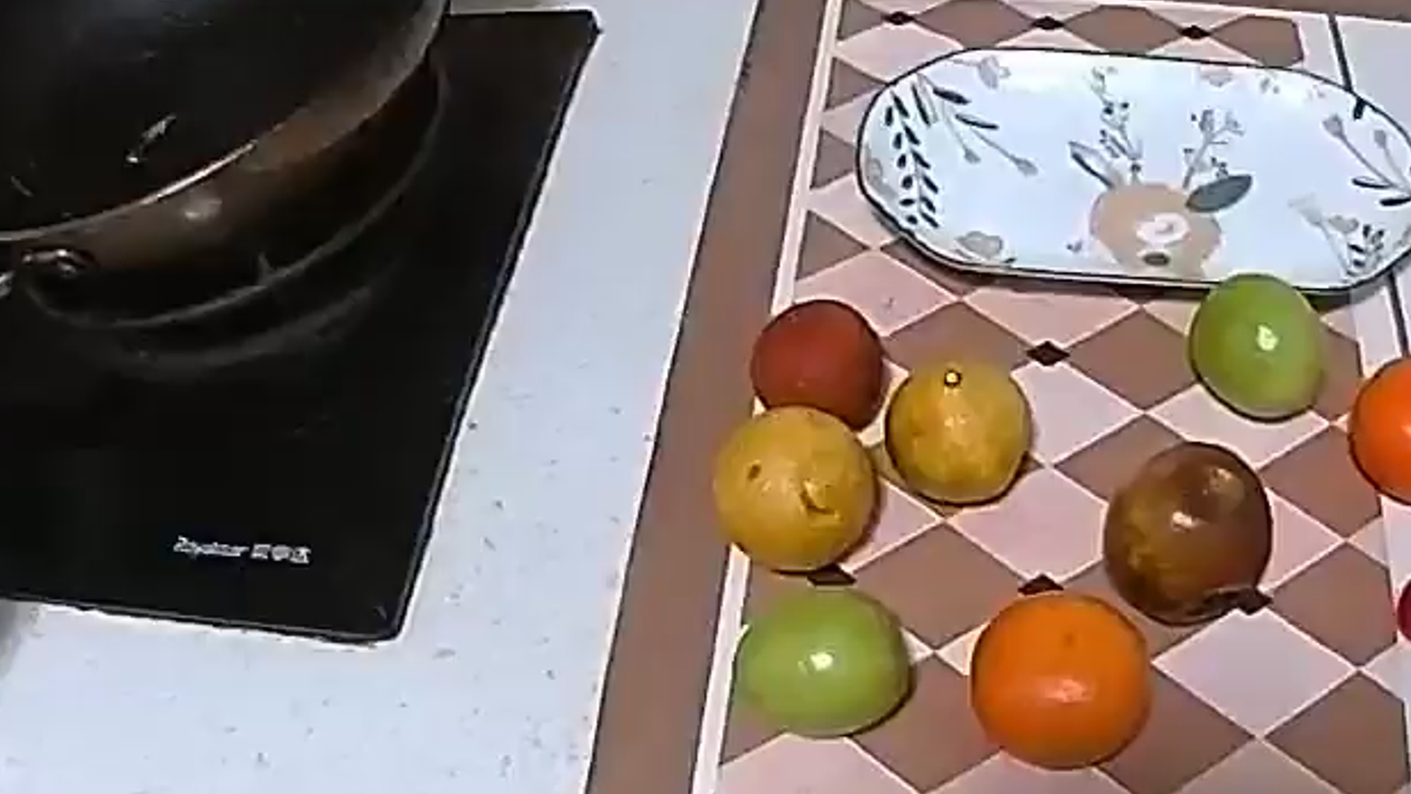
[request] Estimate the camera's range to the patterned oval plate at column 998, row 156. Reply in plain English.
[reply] About 0.689 m from the camera.
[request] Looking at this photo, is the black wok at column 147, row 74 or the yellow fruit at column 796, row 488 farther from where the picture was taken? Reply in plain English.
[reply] The black wok, I'd say.
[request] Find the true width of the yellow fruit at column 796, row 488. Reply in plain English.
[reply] Approximately 0.061 m.
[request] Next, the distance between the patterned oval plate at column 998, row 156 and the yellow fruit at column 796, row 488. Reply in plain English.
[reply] About 0.246 m apart.
